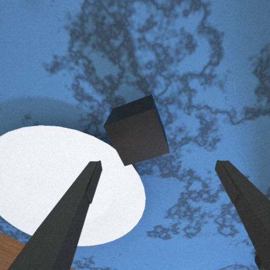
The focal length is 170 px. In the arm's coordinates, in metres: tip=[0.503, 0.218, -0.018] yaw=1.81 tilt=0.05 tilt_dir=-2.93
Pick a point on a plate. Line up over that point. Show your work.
Plate: at (47, 171)
Going straight down, the gripper lands at: (156, 148)
Gap right in the image ≈ -0.154 m
Gap up in the image ≈ -0.069 m
Image right, in the arm's axes = (cos(yaw), sin(yaw)) = (cos(1.81), sin(1.81)) = (-0.237, 0.972)
Image up, in the arm's axes = (-sin(yaw), cos(yaw)) = (-0.972, -0.237)
Move = gap right × image right + gap up × image up = -0.154 × (-0.237, 0.972) + (-0.069) × (-0.972, -0.237) = (0.104, -0.133) m
Target = tip + move = (0.503, 0.218) + (0.104, -0.133) = (0.607, 0.085) m
Length of the move = √(0.104² + (-0.133)²) = 0.169 m
Already lined up (within 0.02 m)? 0.169 ≥ 0.02, so no
